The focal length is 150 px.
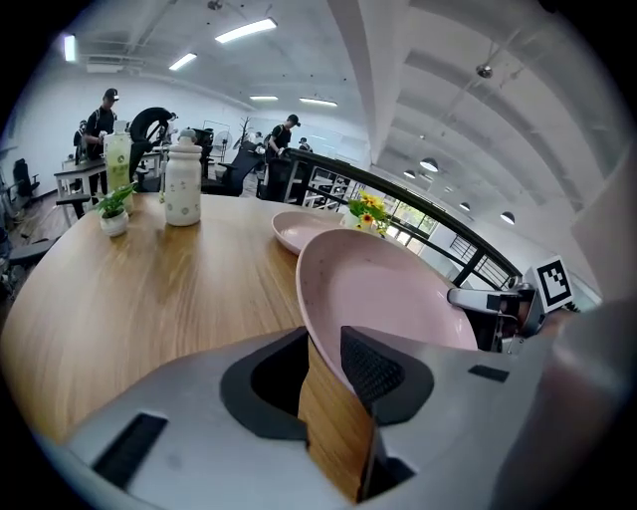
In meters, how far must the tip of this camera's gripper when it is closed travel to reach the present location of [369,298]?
0.089

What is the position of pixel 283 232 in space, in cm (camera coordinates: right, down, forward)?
(-9.7, -5.6, 37.2)

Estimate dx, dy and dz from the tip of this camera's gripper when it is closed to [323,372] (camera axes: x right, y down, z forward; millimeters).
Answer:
(-5, 77, 31)

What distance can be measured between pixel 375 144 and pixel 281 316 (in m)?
5.312

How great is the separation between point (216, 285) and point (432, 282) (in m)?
0.330

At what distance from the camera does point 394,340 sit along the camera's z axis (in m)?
0.079

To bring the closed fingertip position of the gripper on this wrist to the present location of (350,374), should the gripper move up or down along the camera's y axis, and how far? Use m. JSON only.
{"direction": "down", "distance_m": 0.030}

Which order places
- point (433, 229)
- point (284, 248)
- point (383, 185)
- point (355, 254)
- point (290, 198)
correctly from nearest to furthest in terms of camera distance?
point (355, 254) < point (284, 248) < point (383, 185) < point (290, 198) < point (433, 229)

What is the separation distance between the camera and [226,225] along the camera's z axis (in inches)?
12.55

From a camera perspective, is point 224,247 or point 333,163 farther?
point 333,163

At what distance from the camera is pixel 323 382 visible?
0.131m

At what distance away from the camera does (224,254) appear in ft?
0.795

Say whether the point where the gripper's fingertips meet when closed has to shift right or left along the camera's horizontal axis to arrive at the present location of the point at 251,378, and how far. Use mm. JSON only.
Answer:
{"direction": "left", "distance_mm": 39}

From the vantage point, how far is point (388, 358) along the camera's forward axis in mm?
62

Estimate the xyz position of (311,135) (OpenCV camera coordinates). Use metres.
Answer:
(-0.360, -4.160, 4.452)

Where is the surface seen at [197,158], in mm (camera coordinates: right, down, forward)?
(-245, -190, 216)

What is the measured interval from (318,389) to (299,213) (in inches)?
16.50

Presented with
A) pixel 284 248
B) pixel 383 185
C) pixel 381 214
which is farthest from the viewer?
pixel 383 185

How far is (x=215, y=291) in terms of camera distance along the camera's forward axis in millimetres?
178

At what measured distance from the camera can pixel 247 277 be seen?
22.1 centimetres

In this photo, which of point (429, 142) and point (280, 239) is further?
point (429, 142)

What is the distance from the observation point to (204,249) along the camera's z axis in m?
0.232

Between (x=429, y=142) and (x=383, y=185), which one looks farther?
(x=429, y=142)

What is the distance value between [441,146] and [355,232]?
5877 mm

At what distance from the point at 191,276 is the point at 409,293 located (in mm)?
324

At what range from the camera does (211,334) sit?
0.132 m

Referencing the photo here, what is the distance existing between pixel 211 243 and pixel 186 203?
0.332ft
